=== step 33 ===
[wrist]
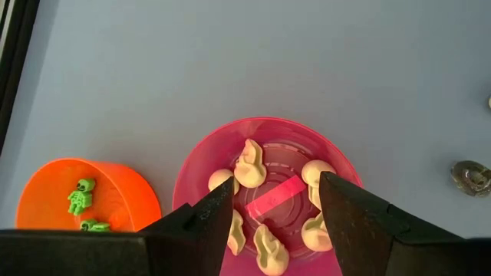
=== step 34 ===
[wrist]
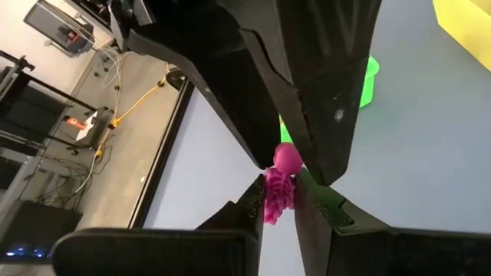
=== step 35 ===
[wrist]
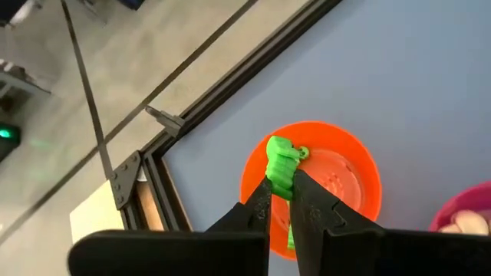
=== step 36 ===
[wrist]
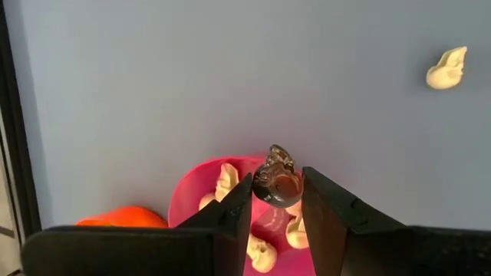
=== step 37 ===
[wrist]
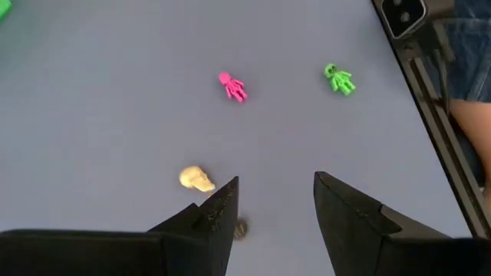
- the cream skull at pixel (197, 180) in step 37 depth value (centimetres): 22.9
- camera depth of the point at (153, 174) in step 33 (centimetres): 21.4
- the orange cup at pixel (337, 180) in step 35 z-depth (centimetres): 23.4
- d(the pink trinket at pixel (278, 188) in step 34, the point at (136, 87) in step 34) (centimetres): 345.2
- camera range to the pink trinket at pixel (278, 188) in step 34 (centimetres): 9.7
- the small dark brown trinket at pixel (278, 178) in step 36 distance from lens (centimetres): 10.3
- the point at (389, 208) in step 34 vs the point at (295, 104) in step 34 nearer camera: point at (295, 104) in step 34
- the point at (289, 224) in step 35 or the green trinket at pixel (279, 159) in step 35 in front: green trinket at pixel (279, 159) in step 35
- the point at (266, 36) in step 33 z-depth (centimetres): 18.5
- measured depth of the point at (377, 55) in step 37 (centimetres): 25.2
